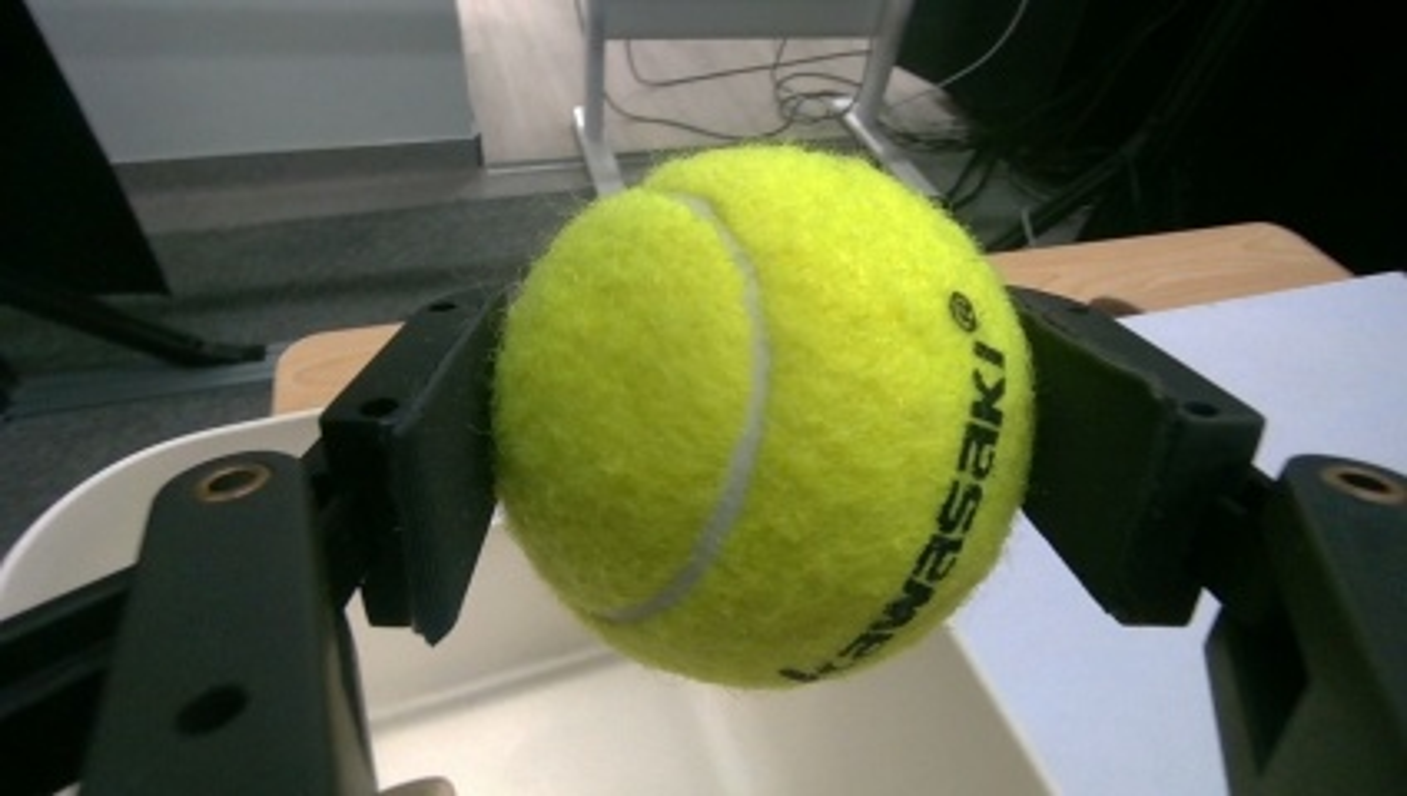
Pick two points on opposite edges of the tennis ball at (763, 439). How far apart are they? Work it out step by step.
True span ≈ 5.3 cm
Opposite edges: (763, 147), (763, 684)
Span in pixels = 684 - 147 = 537 px
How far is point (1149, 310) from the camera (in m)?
0.528
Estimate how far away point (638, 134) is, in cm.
186.0
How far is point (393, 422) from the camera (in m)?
0.070
